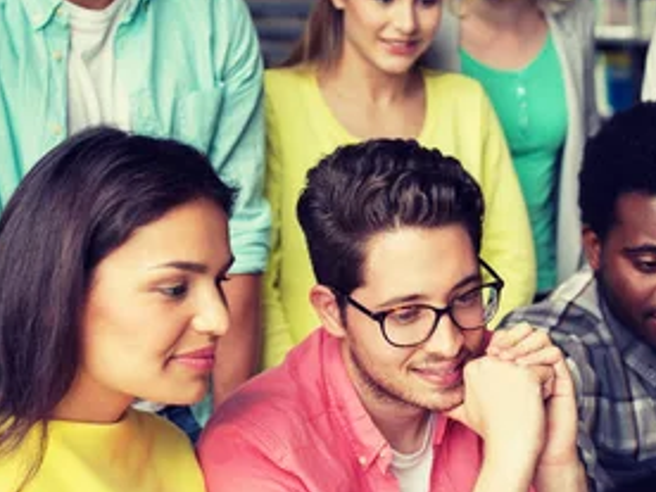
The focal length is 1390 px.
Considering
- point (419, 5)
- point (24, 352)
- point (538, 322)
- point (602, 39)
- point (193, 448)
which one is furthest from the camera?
point (602, 39)

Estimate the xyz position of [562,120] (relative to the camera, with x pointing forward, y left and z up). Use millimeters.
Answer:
(2423, -407, 220)

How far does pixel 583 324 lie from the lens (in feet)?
6.04

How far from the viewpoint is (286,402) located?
4.95 ft

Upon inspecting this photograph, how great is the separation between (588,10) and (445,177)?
1114 mm

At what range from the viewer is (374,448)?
1.54 meters

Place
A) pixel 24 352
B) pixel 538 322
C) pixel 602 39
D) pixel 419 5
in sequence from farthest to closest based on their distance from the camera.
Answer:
pixel 602 39 → pixel 419 5 → pixel 538 322 → pixel 24 352

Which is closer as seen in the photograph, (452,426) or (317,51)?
(452,426)

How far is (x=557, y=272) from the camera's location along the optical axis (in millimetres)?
2456

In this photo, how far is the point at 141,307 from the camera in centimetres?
130

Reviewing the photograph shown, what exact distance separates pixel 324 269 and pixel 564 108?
3.21ft

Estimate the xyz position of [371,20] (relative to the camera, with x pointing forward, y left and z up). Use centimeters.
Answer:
(219, -7, 36)

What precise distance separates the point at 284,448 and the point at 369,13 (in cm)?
95

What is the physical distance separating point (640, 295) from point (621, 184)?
0.51 feet

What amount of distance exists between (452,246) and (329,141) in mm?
660

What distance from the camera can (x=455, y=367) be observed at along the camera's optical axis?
59.1 inches

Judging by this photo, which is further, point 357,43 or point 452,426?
point 357,43

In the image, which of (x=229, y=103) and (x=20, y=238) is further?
(x=229, y=103)

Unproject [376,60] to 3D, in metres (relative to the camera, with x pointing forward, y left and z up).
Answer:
(2.19, -0.08, 0.29)

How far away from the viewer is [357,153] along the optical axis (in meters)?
1.63

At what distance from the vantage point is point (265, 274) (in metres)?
2.10

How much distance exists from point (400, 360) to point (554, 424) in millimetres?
177

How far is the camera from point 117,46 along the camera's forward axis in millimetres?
1878
